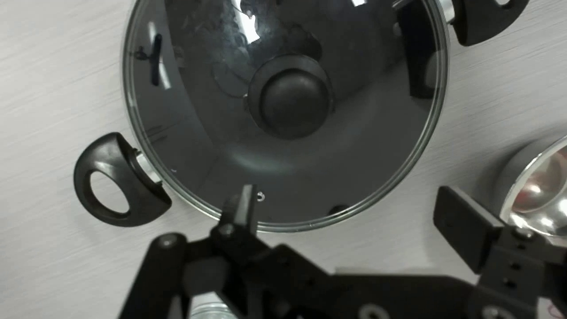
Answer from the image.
> Tell me if the black pot near (144, 204) is farther away than the grey counter near (49, 84). True or false?
false
> Any idea how far the black pot near (144, 204) is from the grey counter near (49, 84), in inches?
6.9
> Which is closer: the spot at (526, 147), the spot at (288, 219)?
spot at (288, 219)
> Say how far the spot at (526, 147) is from the spot at (499, 14). (in inches)
7.7
> Need the closer of the spot at (62, 185) and the spot at (282, 291) to the camera.
spot at (282, 291)
> Tell me how far into the scene the spot at (499, 14) sits, measured from the camera. (in inches)
9.1
> Estimate the camera's range to the spot at (491, 296). (in inches)
3.1
